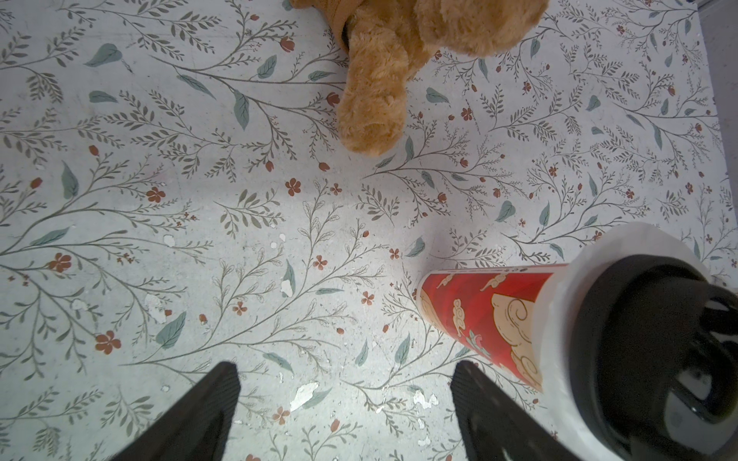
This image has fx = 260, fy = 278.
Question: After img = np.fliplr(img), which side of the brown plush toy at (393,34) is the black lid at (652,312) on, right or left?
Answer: left

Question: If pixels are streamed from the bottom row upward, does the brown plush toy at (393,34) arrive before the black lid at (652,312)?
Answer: no

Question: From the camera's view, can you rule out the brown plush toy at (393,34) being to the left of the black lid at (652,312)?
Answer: no

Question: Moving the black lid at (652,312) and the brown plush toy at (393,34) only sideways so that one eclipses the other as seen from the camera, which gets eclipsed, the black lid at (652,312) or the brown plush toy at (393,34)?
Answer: the brown plush toy

